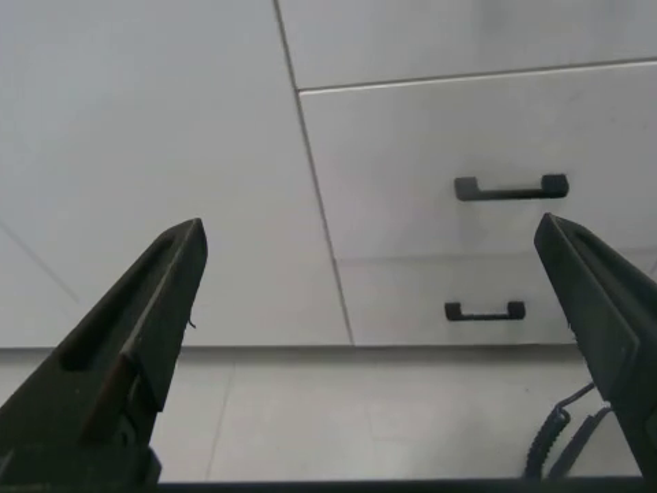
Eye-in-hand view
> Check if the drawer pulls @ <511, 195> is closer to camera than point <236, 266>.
yes
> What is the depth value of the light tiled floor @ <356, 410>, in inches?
Close to 28.0 inches.
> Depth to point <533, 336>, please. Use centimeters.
It's 62.3 centimeters away.
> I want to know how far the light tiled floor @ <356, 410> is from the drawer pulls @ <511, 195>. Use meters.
Roughly 0.455 meters in a straight line.
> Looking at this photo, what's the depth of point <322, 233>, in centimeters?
46.3 centimeters or so.
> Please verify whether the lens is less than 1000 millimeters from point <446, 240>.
yes
